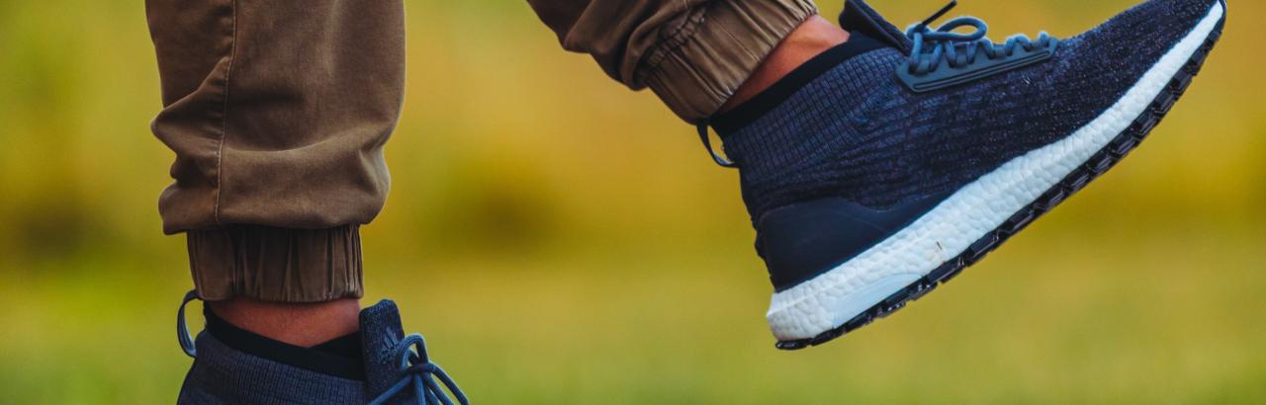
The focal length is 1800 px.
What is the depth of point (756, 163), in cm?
102.0
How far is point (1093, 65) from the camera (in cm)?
101.1
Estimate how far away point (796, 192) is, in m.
1.016
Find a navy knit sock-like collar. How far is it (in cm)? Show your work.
Pixel: (792, 84)
Opposite edges: (714, 128), (872, 39)
Size in the image = √((872 − 714)² + (128 − 39)²) = 181 px
True size ≈ 10.2 cm
Depth = focal length × true size / size in the image = 1800 × 10.2 / 181 = 101.4 cm
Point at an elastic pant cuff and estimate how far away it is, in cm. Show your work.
Pixel: (276, 264)
Opposite edges: (189, 262), (360, 265)
Size in the image = √((360 − 189)² + (265 − 262)²) = 171 px
True size ≈ 8.9 cm
Depth = focal length × true size / size in the image = 1800 × 8.9 / 171 = 93.7 cm
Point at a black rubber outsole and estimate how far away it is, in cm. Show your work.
Pixel: (1037, 205)
Opposite edges: (786, 350), (1223, 23)
Size in the image = √((1223 − 786)² + (350 − 23)²) = 546 px
True size ≈ 30.1 cm
Depth = focal length × true size / size in the image = 1800 × 30.1 / 546 = 99.2 cm
